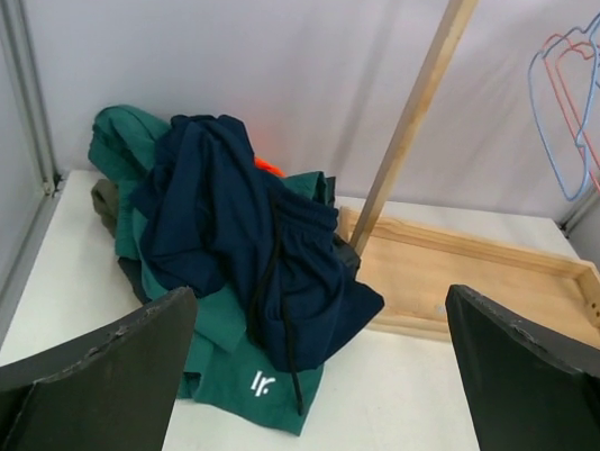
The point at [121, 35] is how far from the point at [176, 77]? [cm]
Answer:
9.7 cm
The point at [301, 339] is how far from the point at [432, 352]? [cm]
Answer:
27.3 cm
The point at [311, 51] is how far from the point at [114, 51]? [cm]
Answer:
31.0 cm
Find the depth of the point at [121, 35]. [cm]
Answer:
67.7 cm
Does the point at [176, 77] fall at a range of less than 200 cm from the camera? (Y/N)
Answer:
Y
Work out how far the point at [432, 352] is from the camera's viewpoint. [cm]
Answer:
69.4 cm
